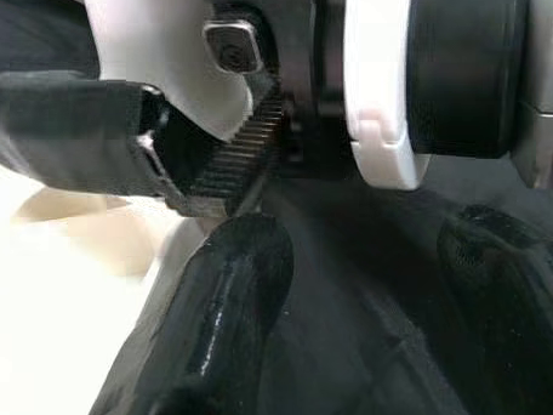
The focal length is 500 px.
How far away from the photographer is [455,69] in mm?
81

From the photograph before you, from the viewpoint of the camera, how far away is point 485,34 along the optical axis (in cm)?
7.7

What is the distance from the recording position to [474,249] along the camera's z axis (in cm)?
8.6

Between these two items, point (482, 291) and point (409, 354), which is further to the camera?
point (409, 354)

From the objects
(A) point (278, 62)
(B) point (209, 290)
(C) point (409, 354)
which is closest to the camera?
(B) point (209, 290)

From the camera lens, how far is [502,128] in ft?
0.27

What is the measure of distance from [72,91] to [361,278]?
102 mm

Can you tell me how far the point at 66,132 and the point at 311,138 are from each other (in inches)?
1.82

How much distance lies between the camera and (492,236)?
8.3 centimetres

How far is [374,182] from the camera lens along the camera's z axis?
3.84 inches

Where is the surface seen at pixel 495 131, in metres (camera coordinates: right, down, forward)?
(0.038, -0.013, 0.082)

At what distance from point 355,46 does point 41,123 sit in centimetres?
5.9

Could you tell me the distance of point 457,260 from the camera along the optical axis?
0.09m

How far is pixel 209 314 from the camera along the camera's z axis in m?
0.07

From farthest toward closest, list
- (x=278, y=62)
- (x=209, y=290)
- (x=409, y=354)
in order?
(x=409, y=354), (x=278, y=62), (x=209, y=290)

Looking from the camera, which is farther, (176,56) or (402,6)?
(176,56)

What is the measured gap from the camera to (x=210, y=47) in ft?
0.33

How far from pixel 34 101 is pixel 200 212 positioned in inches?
1.50

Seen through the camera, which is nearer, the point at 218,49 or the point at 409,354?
the point at 218,49

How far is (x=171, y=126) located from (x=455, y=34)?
0.05 metres

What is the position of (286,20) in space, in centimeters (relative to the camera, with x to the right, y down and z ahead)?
(0.2, -3.5, 9.1)

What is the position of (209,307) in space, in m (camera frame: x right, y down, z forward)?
(-0.009, 0.013, 0.067)

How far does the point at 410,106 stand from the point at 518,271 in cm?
3.4
